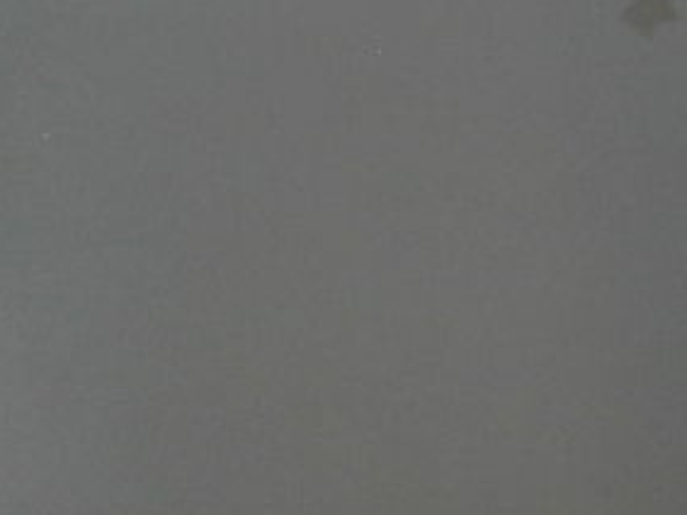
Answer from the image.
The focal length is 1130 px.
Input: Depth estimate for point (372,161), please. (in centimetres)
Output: 49.9
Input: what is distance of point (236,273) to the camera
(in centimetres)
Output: 48.5
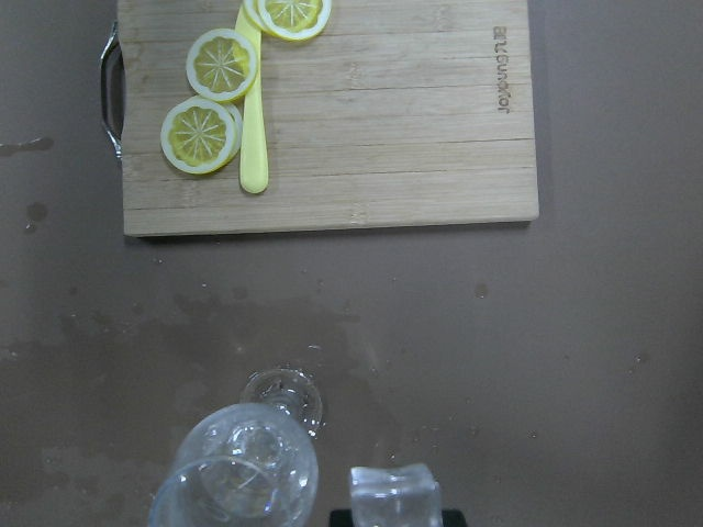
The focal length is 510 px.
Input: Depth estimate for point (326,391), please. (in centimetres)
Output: 41.4
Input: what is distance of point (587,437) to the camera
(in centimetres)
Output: 41.2
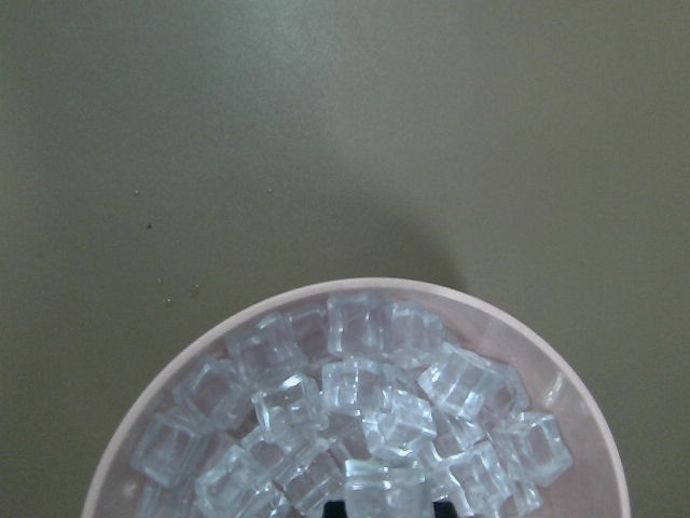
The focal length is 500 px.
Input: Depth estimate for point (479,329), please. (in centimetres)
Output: 20.0
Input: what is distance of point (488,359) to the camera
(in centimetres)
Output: 21.4
